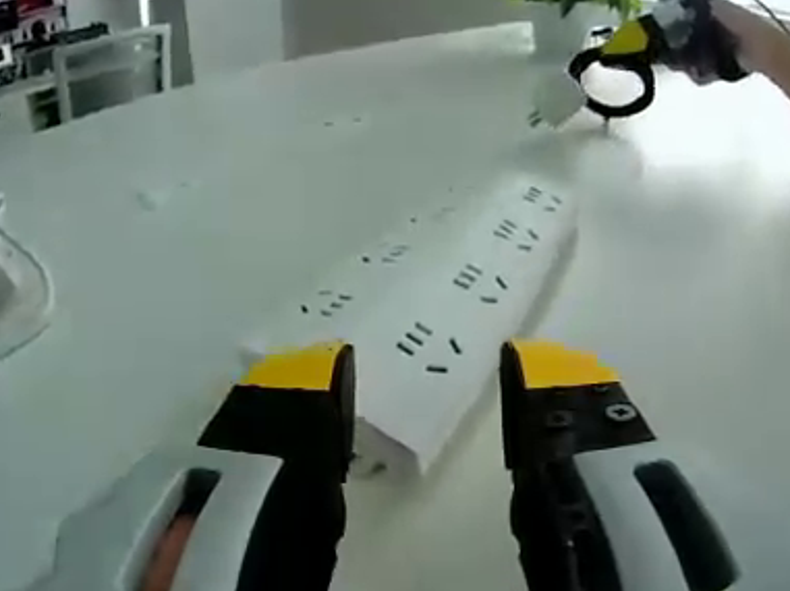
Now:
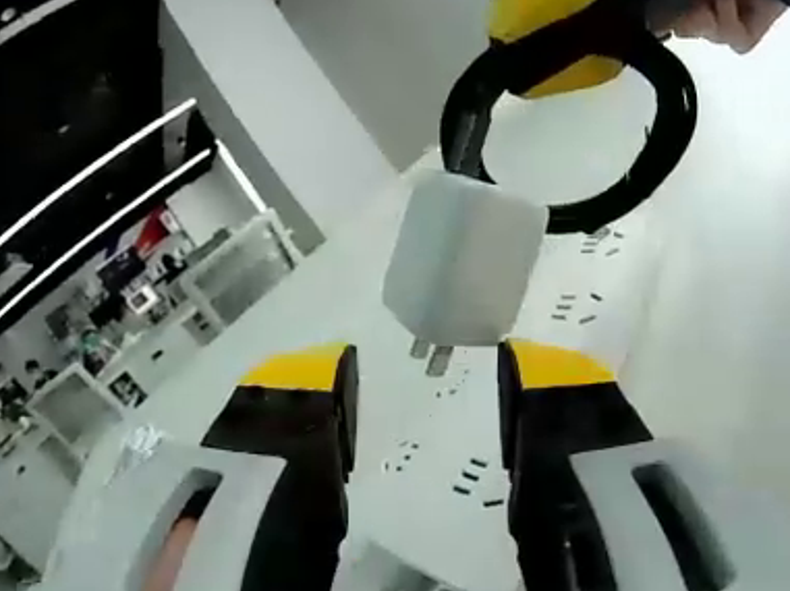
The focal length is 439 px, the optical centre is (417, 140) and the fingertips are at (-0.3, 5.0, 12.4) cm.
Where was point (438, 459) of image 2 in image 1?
[376, 317]
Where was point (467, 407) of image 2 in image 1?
[409, 280]
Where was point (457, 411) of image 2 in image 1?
[396, 280]
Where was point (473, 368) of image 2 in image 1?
[414, 245]
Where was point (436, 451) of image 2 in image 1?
[373, 308]
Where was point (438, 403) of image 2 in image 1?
[368, 266]
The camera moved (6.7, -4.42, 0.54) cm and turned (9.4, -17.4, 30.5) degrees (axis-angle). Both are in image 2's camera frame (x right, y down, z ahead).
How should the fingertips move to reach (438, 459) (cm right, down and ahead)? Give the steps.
Match in image 1: (376, 317)
Lens distortion: large, but it has little effect on this depth
With the camera's turn undone = (376, 317) rotated by (-9.4, 17.4, -30.5) degrees = (639, 375)
Shift in x = 639 - 438 = 201 px
Pixels from centre = 639 - 417 = 222 px
Depth = (focal length * move right - pixels from centre * move ahead) / shift = (439 * 6.7 - 222 * 0.54) / 201 = (2941.3 - 119.88) / 201 = 2821.42 / 201 = 14.0 cm
Right of the camera: about 0.8 cm
Down from the camera: about 12.6 cm
Offset = (right, down, depth) - fingertips = (0.8, 12.6, 14.0) - (-0.3, 5.0, 12.4) = (1.1, 7.6, 1.6) cm
Would the fingertips close on that exact spot? no
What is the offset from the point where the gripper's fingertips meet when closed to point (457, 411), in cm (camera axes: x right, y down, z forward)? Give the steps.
Match in image 1: (396, 280)
Lens distortion: large, but it has little effect on this depth
With the camera's turn undone = (396, 280) rotated by (-9.4, 17.4, -30.5) degrees = (635, 325)
Shift in x = 635 - 457 = 178 px
Pixels from centre = 635 - 417 = 218 px
Depth = (focal length * move right - pixels from centre * move ahead) / shift = (439 * 6.7 - 218 * 0.54) / 178 = (2941.3 - 117.72) / 178 = 2823.58 / 178 = 15.9 cm
Right of the camera: about 1.7 cm
Down from the camera: about 11.5 cm
Offset = (right, down, depth) - fingertips = (1.7, 11.5, 15.9) - (-0.3, 5.0, 12.4) = (2.0, 6.5, 3.5) cm
Would the fingertips close on that exact spot? no
